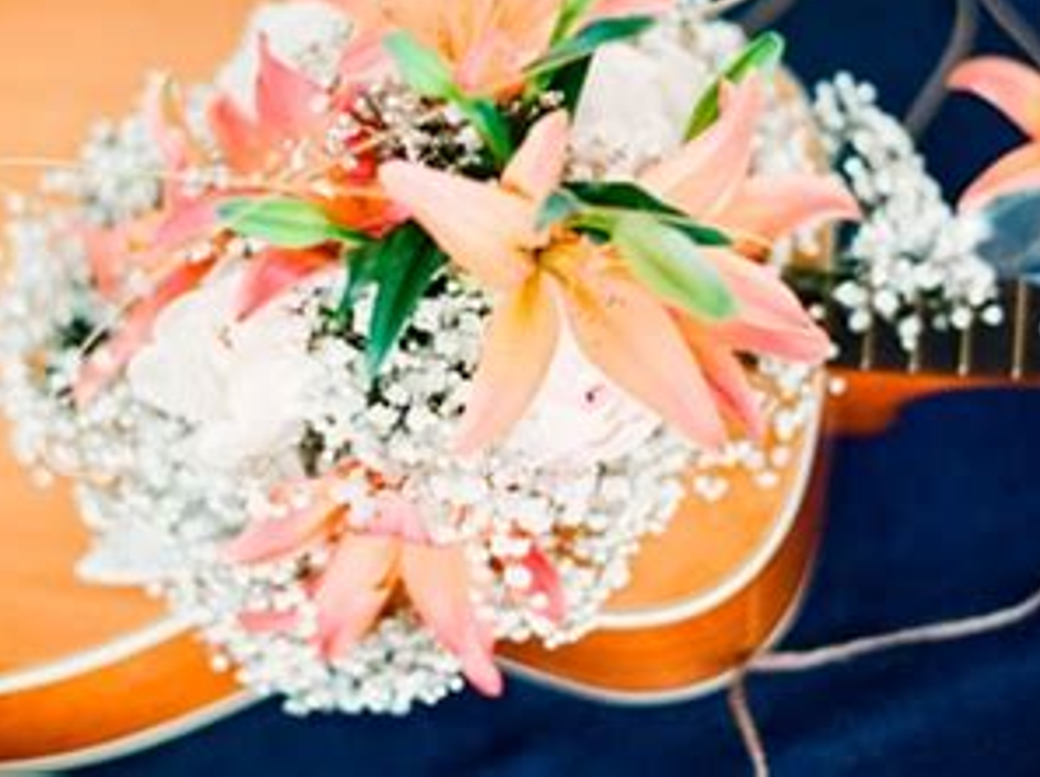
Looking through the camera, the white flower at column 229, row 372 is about 1.2 m away.
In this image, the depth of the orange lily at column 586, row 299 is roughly 1.1 m.
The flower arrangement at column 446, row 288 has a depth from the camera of 1.1 m.
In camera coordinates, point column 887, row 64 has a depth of 1.5 m.
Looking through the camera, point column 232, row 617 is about 1.3 m away.
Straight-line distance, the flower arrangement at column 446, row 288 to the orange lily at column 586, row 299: 0.1 m.
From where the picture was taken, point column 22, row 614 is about 1.4 m away.
